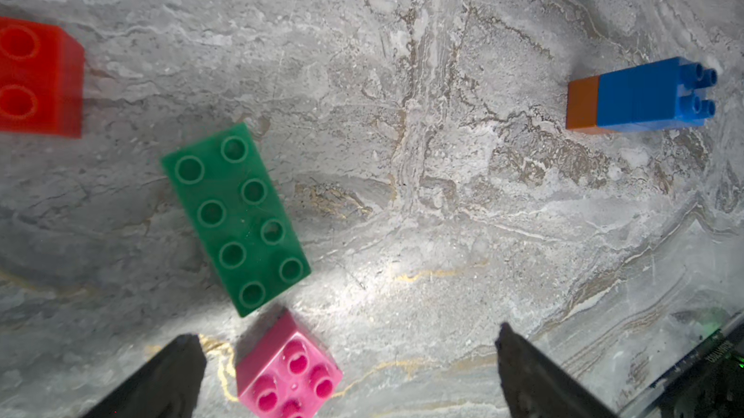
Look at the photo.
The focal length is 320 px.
Operator: If y grows downward from the top of the photo, does the green brick @ <221, 181> have a smaller y than the pink brick @ <287, 376>?
Robot: Yes.
Operator: If you index the photo as a matrix with rows counted from the top, does the green brick @ <221, 181> sit in a later row than the pink brick @ <287, 376>?
Robot: No.
